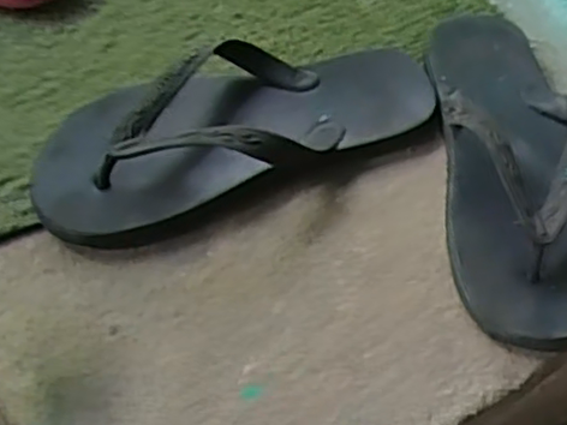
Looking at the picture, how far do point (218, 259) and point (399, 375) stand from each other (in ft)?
0.44

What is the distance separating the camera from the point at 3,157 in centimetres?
54.2

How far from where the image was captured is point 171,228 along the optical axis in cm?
50.3

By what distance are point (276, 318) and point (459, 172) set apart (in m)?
0.15

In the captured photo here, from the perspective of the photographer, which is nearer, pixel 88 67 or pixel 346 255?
pixel 346 255

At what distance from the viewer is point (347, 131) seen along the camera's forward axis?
21.24 inches

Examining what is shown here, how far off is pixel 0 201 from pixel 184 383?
18.5cm

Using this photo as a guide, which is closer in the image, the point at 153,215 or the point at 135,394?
the point at 135,394

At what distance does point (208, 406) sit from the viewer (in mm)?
432

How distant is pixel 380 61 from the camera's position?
0.57 m

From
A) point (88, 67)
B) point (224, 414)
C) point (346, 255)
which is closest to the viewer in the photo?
point (224, 414)

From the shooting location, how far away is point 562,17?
657 mm

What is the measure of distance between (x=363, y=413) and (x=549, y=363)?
11.6cm

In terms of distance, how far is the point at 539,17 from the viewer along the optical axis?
65.8cm

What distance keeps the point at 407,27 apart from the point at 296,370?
0.32 m

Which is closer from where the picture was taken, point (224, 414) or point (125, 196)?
point (224, 414)

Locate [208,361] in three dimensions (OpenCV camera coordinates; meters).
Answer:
(-0.043, 0.085, 0.449)

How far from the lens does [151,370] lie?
17.47 inches

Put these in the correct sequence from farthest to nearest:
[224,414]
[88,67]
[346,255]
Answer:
[88,67] → [346,255] → [224,414]

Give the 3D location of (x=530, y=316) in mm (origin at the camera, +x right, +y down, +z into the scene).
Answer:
(141, 59, 445)

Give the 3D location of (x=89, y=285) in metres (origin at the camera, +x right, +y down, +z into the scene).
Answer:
(-0.118, 0.044, 0.481)

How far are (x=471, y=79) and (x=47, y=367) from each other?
13.90 inches

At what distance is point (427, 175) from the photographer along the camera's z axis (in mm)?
538
